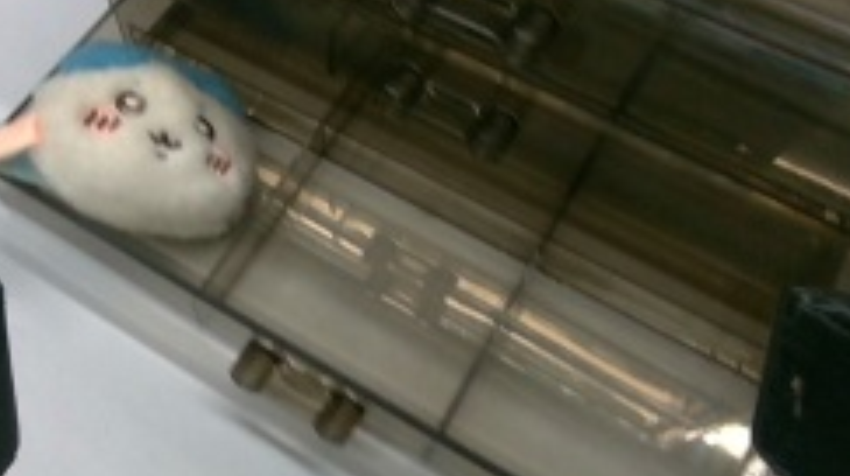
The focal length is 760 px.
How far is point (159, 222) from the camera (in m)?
0.204
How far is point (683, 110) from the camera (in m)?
0.154
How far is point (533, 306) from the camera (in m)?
0.216
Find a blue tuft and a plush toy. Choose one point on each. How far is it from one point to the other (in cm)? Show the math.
Blue tuft: at (96, 54), depth: about 20.8 cm
Plush toy: at (127, 134), depth: about 19.6 cm
Offset in the image plane: about 2.7 cm
Depth offset = 20.8 - 19.6 = 1.2 cm
Distance = sqrt(offset in the image plane^2 + depth offset^2) = sqrt(2.7^2 + 1.2^2) = 3.0 cm
